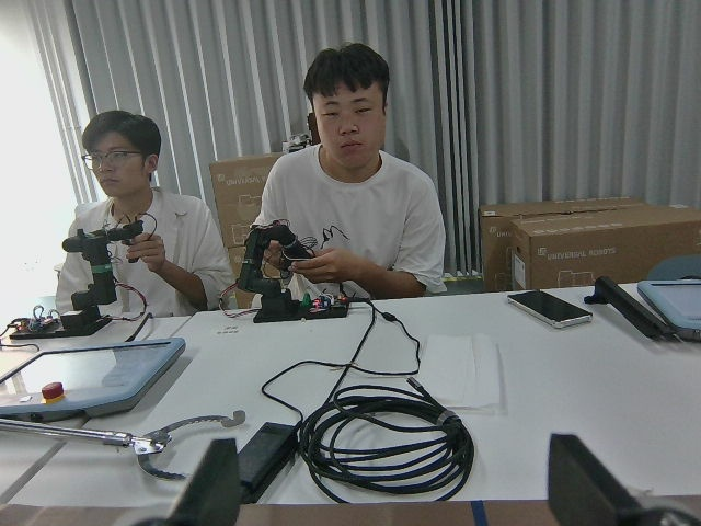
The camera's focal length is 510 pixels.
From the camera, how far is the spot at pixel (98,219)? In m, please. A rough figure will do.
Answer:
It's 1.5 m away.
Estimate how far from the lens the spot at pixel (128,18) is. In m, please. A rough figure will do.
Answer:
Roughly 3.1 m from the viewpoint.
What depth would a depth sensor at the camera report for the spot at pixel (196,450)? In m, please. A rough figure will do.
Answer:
About 0.7 m from the camera.
